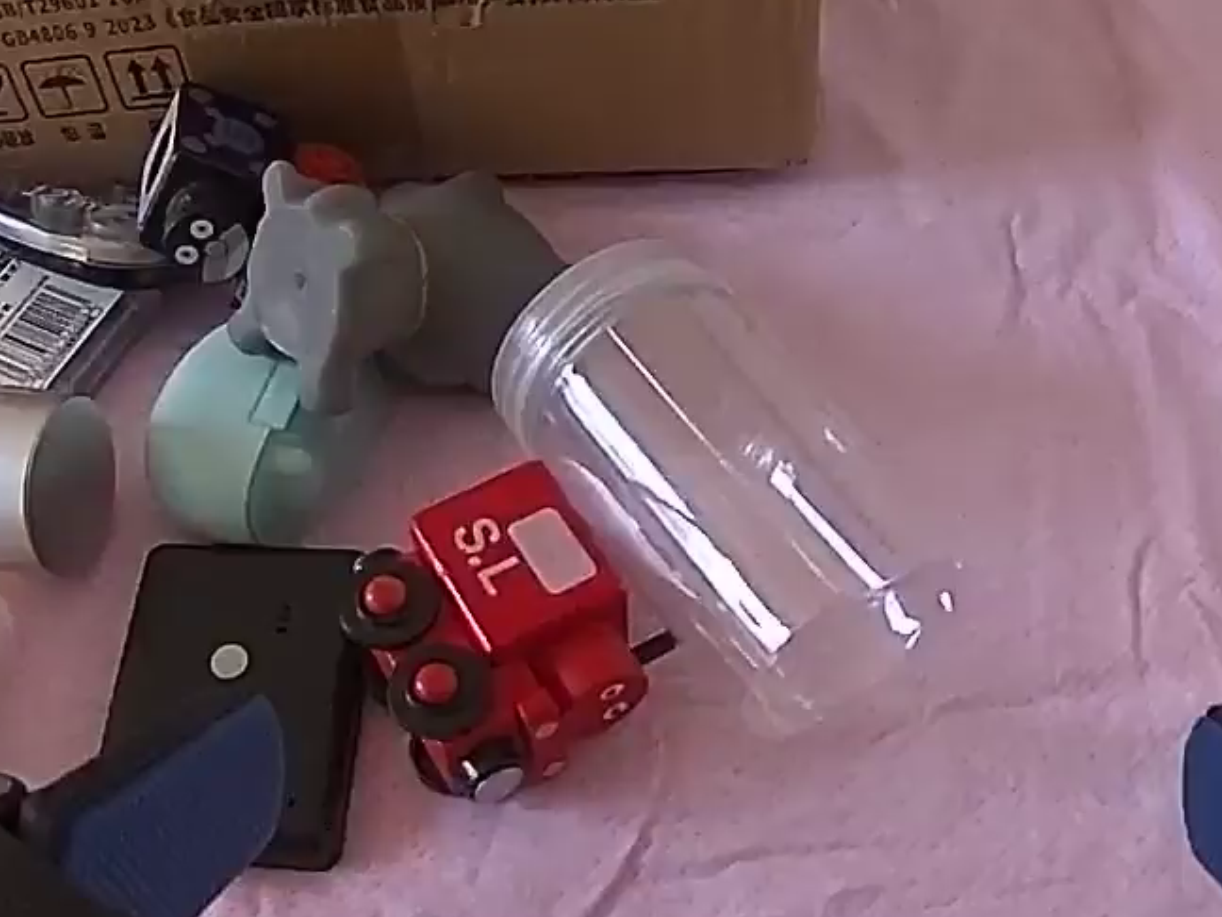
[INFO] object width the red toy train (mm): 49
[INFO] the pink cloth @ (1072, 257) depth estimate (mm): 343
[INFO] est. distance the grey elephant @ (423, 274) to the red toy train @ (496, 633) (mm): 78
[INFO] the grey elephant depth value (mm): 280
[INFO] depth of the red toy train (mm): 245
